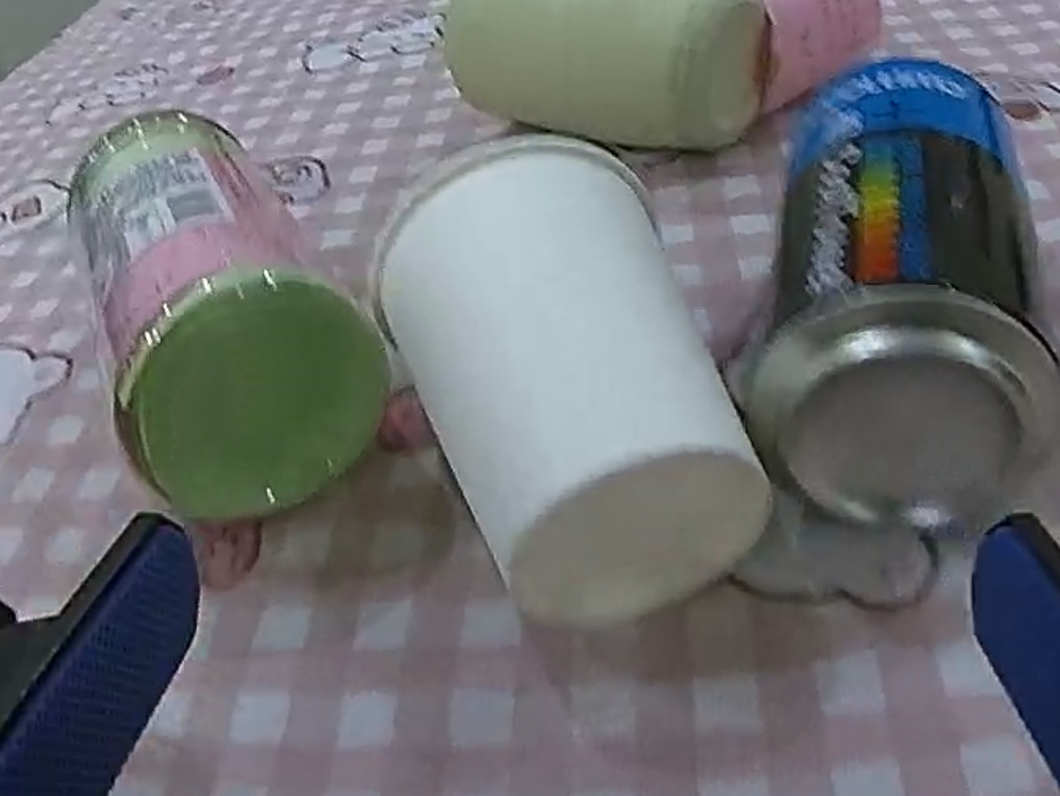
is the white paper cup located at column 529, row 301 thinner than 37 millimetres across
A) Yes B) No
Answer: B
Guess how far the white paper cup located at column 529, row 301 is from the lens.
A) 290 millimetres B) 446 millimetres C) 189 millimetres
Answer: C
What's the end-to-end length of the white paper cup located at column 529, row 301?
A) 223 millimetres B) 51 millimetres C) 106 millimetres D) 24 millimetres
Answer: C
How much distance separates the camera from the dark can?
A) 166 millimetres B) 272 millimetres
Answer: A
